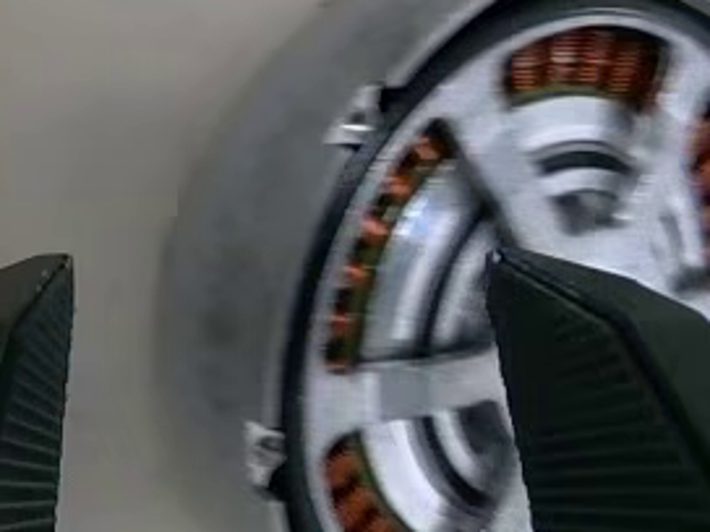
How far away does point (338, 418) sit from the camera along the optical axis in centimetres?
12.9

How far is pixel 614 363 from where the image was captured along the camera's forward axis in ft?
0.264

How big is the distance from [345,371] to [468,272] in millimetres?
22

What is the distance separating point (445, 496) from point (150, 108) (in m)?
0.064

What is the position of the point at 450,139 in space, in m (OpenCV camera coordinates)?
(0.012, -0.016, 0.131)

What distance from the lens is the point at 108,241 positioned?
12.5cm

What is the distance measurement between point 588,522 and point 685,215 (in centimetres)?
8.2

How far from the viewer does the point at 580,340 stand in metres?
0.086

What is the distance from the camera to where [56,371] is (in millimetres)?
88

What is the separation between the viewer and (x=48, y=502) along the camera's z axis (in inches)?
3.18

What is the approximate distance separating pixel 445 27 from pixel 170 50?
0.109 ft

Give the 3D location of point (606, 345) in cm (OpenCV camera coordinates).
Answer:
(1.8, 0.6, 8.1)

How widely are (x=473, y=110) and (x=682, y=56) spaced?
3.7cm

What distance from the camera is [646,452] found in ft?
0.250

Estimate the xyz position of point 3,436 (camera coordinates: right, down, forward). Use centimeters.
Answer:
(-2.4, 1.2, 6.9)

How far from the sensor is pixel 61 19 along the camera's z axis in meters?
0.116

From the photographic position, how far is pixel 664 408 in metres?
0.075
